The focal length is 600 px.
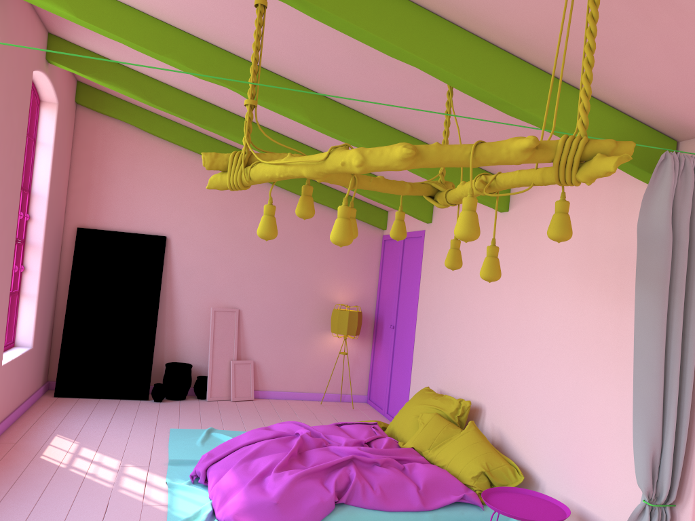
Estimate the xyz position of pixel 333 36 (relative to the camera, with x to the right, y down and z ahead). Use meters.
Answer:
(-0.09, -1.54, 4.03)

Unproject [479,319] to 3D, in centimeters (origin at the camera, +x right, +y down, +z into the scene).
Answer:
(132, 52, 601)

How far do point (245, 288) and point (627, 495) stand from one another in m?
5.95

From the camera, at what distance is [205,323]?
856 centimetres

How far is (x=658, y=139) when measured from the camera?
3.70m

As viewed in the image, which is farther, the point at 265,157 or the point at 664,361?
the point at 664,361

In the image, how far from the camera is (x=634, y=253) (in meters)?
4.03

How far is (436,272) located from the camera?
23.5 ft

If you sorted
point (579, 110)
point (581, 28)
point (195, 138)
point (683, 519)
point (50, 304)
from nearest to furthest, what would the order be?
point (579, 110) → point (581, 28) → point (683, 519) → point (50, 304) → point (195, 138)

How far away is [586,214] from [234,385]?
5546mm

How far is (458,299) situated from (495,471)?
2.10 metres

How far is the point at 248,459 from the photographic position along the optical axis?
4.95 metres

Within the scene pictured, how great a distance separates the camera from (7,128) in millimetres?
5270

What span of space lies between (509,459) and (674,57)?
335 centimetres

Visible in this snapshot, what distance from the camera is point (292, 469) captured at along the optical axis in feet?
15.4

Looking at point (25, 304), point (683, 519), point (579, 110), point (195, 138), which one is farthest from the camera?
point (195, 138)

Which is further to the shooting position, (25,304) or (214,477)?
(25,304)

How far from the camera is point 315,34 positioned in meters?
4.09

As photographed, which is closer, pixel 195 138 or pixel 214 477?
pixel 214 477

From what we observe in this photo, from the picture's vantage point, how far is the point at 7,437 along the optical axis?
5897 mm

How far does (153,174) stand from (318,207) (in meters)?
2.38

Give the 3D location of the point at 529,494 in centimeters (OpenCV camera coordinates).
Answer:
(134, 167, 443)

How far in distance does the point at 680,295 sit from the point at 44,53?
20.4 ft
